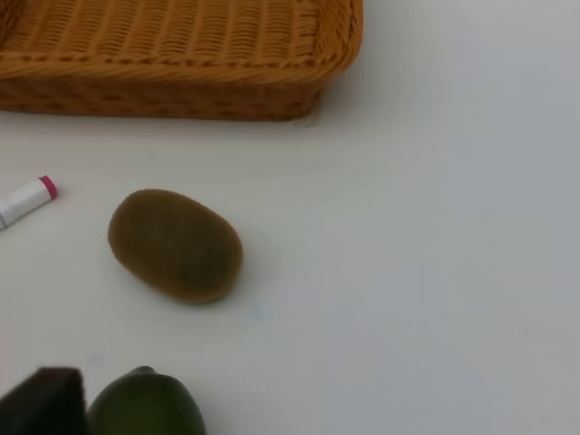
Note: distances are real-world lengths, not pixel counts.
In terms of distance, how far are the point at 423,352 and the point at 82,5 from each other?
398 millimetres

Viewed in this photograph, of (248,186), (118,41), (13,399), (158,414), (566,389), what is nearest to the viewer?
(13,399)

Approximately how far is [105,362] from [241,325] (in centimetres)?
7.4

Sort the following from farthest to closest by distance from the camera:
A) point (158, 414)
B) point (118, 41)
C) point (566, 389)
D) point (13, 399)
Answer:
point (118, 41) > point (566, 389) > point (158, 414) > point (13, 399)

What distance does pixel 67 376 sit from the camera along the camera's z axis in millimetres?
114

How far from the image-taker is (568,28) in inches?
24.24

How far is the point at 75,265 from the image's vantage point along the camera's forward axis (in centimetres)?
47.2

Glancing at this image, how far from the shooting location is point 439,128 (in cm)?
54.4

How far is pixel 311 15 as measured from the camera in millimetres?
631

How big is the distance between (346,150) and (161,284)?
173 mm

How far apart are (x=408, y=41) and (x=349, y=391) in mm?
303

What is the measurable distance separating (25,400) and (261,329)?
33.9 cm

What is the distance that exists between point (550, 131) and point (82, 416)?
1.568 ft

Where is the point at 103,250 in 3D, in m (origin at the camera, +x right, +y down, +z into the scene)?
(-0.110, 0.019, 0.480)

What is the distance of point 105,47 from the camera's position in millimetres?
606

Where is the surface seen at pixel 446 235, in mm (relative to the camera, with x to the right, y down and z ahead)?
(95, 11, 482)

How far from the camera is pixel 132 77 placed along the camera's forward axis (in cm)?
48.1

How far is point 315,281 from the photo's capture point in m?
0.462

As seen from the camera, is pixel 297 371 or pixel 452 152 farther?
pixel 452 152

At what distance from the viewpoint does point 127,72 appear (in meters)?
0.479

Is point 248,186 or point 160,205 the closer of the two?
point 160,205

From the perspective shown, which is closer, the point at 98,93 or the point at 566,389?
the point at 566,389

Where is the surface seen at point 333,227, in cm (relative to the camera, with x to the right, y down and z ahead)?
(2.7, 0.6, 48.8)
